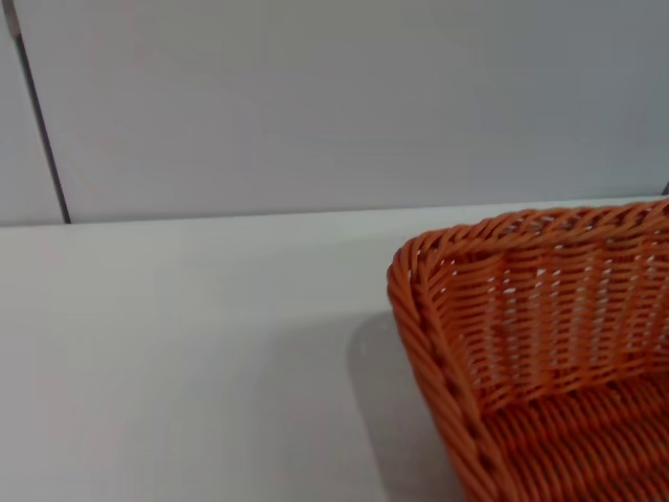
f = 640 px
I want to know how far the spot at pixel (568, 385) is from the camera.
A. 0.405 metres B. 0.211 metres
A.
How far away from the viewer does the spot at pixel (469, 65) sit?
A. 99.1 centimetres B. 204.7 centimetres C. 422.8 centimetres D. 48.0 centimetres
D.
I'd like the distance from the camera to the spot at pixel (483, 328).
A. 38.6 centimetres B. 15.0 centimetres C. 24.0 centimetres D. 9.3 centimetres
A.
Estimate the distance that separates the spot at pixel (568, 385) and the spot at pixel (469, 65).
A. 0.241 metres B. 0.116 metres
A.
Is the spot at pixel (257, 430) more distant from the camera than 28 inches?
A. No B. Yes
A.
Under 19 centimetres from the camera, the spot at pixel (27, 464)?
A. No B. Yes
A.
